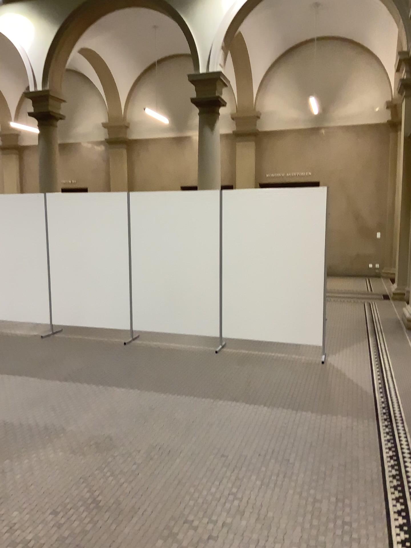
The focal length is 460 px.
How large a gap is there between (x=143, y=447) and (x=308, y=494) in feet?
3.81

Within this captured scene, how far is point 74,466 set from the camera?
2916 millimetres

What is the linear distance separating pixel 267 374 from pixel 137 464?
1.90 metres

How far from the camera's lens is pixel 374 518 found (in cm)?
240

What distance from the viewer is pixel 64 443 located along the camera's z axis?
322 centimetres

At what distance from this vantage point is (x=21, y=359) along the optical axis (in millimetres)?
4809

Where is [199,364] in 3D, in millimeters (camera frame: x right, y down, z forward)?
(-58, 1002, 4770)

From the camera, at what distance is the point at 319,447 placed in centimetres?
316

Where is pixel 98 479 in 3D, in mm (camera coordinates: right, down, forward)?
(-644, 1284, 2773)

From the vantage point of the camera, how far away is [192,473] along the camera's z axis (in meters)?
2.85

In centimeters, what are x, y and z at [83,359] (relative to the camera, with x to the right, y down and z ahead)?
(-128, 97, 484)

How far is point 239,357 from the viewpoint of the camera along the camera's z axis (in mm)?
4934

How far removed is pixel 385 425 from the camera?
3469 millimetres

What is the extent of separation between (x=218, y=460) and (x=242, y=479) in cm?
27

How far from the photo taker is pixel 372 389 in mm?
4117
